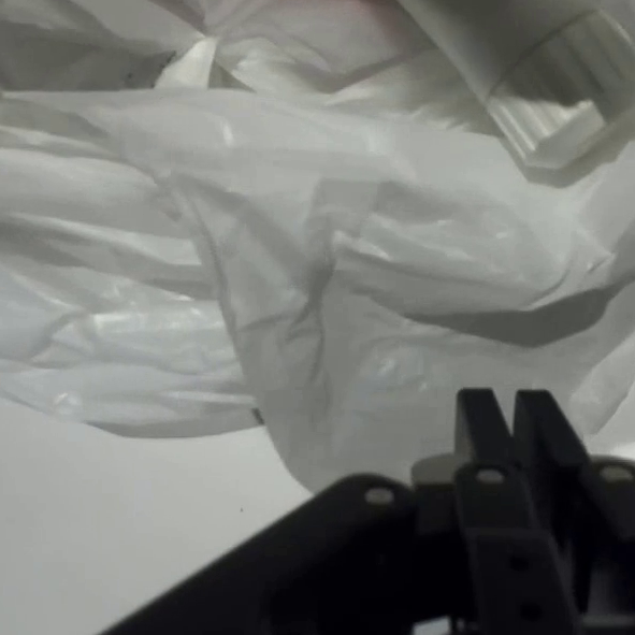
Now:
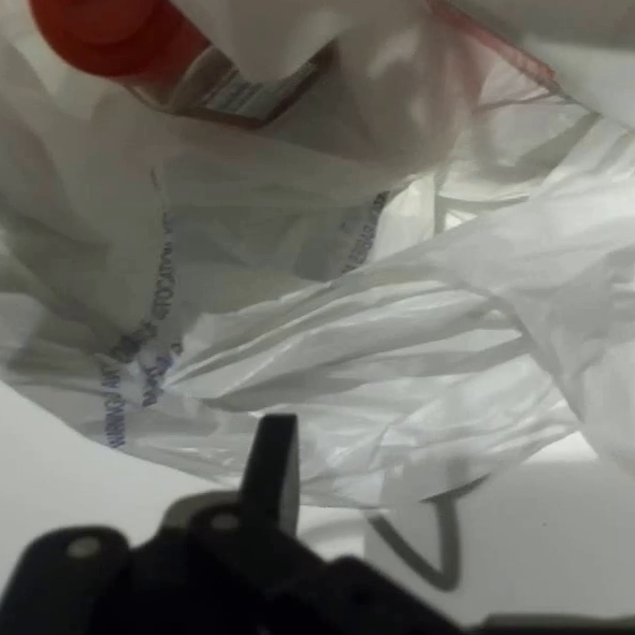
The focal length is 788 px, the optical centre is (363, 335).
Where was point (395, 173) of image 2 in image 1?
[191, 27]
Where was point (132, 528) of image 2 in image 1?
out of view
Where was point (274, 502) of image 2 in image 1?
on the gripper
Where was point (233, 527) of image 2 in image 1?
on the gripper
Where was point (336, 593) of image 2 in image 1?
on the gripper
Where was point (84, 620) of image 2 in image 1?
on the gripper
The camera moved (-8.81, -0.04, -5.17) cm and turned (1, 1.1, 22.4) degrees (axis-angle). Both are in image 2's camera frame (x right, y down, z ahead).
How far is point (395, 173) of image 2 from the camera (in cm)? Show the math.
Same point in image 1: (191, 27)
Lens distortion: small
Without the rotation = (191, 27) rotated by (-1, -1.1, -22.4) degrees = (75, 132)
Parallax in x = 75 - 395 = -320 px
Pixels from centre = 75 - 363 = -288 px
Depth = (focal length × move right - pixels from centre × move ahead) / parallax = (788 × (-8.81) - (-288) × (-5.17)) / (-320) = (-6942.28 - 1488.96) / (-320) = -8431.24 / (-320) = 26.3 cm
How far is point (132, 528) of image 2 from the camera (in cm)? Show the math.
Same point in image 1: out of view, so can't triangulate
Estimated depth ≈ 34.8 cm
